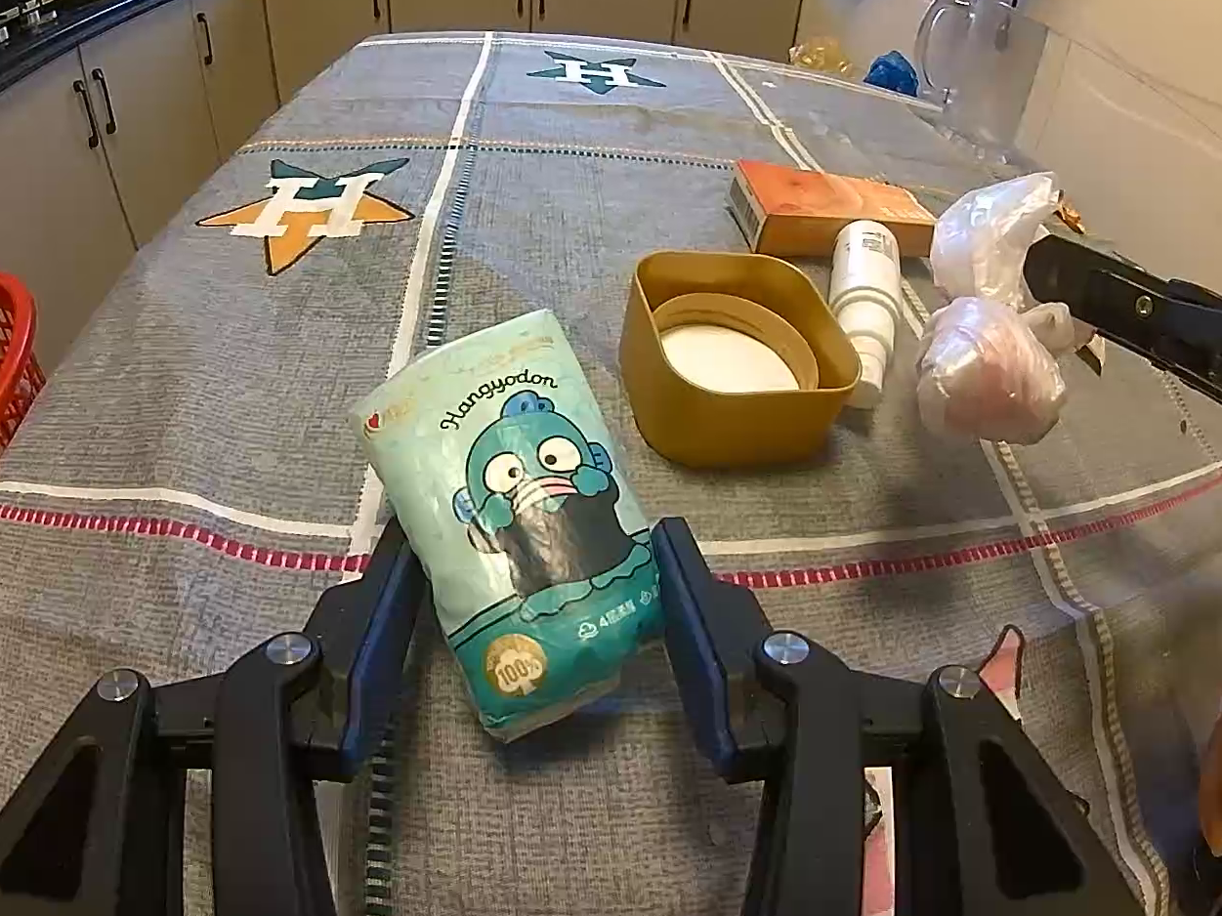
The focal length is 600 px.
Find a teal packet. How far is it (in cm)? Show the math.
Location: (490, 448)
Opposite edges: (424, 565), (622, 480)
Span in the image = √((622 - 424)² + (565 - 480)²) = 215 px
Physical span ≈ 4.0 cm
Distance = focal length × physical span / span in the image = 600 × 4.0 / 215 = 11.2 cm
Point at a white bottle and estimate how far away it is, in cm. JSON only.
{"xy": [864, 280], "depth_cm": 19.4}
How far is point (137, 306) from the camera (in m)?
0.198
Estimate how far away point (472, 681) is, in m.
0.093
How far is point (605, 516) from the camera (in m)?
0.106
